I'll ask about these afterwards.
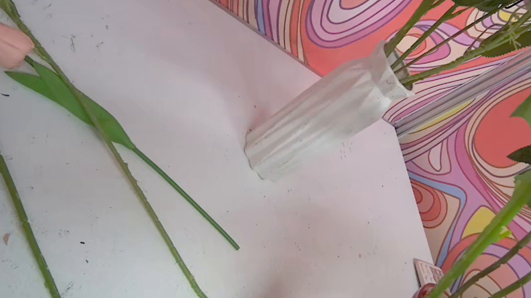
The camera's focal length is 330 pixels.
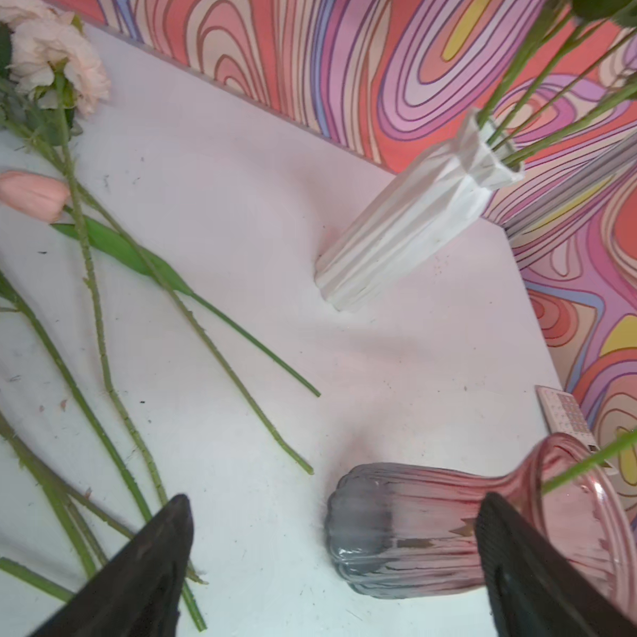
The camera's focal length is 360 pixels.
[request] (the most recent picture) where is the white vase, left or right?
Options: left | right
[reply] right
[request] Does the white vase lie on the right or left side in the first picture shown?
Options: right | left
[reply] right
